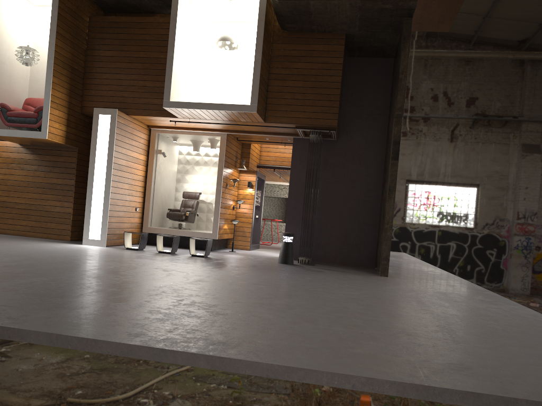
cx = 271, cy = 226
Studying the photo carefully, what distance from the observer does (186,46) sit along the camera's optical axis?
10345 mm

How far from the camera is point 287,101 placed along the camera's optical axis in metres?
10.3

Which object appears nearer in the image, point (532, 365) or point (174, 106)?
point (532, 365)

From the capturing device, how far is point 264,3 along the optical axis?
9.42 meters

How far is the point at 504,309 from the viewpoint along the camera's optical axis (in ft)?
20.7

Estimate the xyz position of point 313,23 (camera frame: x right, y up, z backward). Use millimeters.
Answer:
(885, 4219, -9736)

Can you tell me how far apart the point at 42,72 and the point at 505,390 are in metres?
11.9

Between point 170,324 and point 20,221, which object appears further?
point 20,221

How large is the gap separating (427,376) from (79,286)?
12.4 feet

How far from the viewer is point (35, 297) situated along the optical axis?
4376mm

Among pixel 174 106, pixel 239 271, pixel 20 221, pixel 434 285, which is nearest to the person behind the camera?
pixel 239 271

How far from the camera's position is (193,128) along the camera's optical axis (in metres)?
11.8

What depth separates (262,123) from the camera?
10.5 m

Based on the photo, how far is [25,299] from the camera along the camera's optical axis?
167 inches

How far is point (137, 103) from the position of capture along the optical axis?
10.9 meters

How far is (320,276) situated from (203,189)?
6265 millimetres

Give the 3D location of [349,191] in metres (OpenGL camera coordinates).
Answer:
(1.91, 0.86, -11.44)

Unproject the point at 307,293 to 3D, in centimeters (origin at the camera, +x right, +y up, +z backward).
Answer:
(49, -88, -619)

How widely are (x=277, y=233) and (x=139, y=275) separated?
14986 millimetres

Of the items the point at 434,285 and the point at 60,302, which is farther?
the point at 434,285

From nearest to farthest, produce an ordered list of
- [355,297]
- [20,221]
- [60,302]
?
[60,302]
[355,297]
[20,221]

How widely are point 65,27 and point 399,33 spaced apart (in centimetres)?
720

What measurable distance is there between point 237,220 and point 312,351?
9.19 meters
